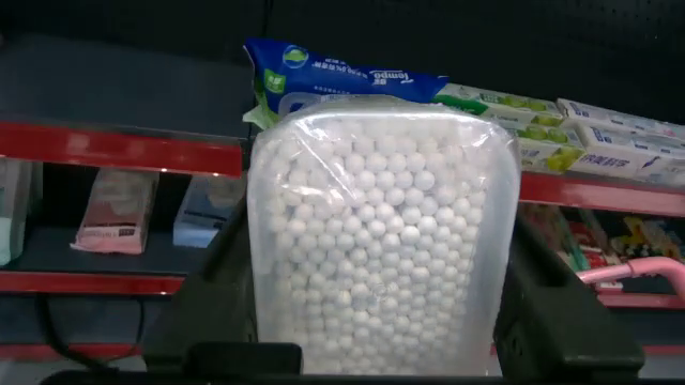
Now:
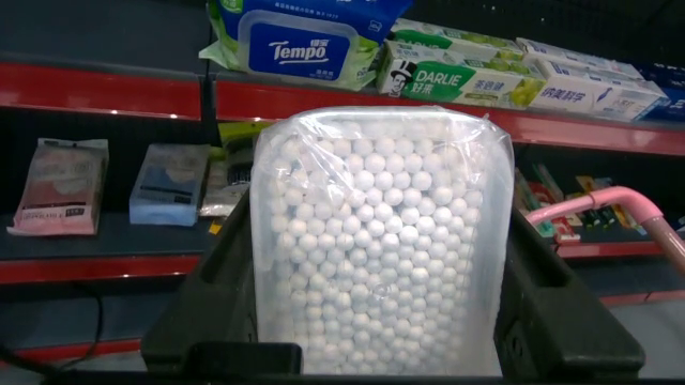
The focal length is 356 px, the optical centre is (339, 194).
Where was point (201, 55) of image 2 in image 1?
[245, 118]
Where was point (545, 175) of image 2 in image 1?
[588, 216]
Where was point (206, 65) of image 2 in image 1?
[248, 130]
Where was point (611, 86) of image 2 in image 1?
[659, 154]
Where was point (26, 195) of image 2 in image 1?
[87, 214]
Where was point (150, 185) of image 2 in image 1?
[193, 210]
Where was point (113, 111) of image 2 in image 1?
[163, 169]
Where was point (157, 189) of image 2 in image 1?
[199, 214]
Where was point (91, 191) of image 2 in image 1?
[141, 213]
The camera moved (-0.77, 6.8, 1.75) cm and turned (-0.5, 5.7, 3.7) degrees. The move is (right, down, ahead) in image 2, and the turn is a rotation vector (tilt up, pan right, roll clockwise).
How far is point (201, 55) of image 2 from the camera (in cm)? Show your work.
In image 1: (245, 118)
Lens distortion: small
With the camera's turn undone = (245, 118) rotated by (0.5, -5.7, -3.7) degrees = (201, 120)
Parallax in y = 120 - 55 = 65 px
Pixels from centre = 120 - 194 = -74 px
Depth = (focal length * move down - pixels from centre * move ahead) / parallax = (356 * 6.8 - (-74) * 1.75) / 65 = (2420.8 - (-129.5)) / 65 = 2550.3 / 65 = 39.2 cm
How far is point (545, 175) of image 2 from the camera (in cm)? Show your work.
In image 1: (588, 216)
Lens distortion: small
With the camera's turn undone = (588, 216) rotated by (0.5, -5.7, -3.7) degrees = (539, 198)
Parallax in y = 198 - 175 = 23 px
Pixels from centre = 198 - 194 = 4 px
Depth = (focal length * move down - pixels from centre * move ahead) / parallax = (356 * 6.8 - 4 * 1.75) / 23 = (2420.8 - 7) / 23 = 2413.8 / 23 = 104.9 cm
